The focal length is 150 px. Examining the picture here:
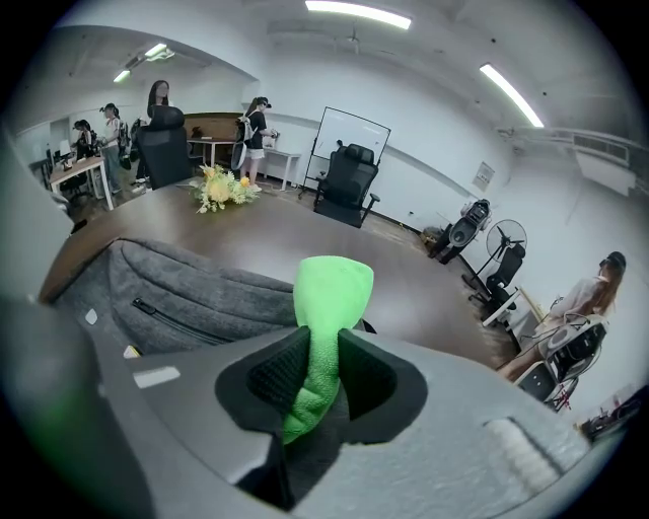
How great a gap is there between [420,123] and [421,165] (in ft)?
2.631

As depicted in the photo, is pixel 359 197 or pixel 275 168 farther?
pixel 275 168

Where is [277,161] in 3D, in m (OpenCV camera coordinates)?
(-1.013, -1.928, 2.876)

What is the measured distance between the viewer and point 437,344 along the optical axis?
0.248 meters

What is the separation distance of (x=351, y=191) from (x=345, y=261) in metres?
1.716

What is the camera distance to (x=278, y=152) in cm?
246.0

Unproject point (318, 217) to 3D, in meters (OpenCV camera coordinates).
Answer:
(-0.023, -0.127, 0.533)

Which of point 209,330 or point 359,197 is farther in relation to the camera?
point 359,197

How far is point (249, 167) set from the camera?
227.7cm

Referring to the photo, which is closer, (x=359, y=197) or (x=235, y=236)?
(x=235, y=236)

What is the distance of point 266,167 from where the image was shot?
2985mm

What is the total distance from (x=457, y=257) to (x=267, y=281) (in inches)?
167.87

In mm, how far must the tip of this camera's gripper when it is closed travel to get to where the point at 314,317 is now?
6

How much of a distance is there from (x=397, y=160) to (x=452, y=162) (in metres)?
1.151

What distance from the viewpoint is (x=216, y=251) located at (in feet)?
0.901

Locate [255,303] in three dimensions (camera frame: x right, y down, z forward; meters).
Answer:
(-0.077, 0.055, 0.155)

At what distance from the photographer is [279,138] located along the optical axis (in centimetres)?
257.9

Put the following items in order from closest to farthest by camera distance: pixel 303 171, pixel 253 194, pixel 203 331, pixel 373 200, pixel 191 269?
pixel 203 331 < pixel 191 269 < pixel 253 194 < pixel 373 200 < pixel 303 171

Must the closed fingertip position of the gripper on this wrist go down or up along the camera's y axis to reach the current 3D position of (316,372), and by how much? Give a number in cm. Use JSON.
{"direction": "down", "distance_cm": 3.5}

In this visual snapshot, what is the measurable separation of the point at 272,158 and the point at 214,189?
315.8cm

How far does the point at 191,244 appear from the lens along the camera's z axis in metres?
0.263

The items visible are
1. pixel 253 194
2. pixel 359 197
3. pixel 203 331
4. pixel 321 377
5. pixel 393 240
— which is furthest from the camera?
pixel 393 240

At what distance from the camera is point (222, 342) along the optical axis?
12.0 centimetres

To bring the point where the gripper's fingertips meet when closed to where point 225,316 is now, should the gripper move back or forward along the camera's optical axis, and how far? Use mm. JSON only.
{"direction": "forward", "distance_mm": 33}

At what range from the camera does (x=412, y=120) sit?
6.516 feet

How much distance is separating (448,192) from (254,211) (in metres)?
3.695

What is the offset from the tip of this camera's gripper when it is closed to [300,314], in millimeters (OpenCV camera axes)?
(-13, -4, 10)
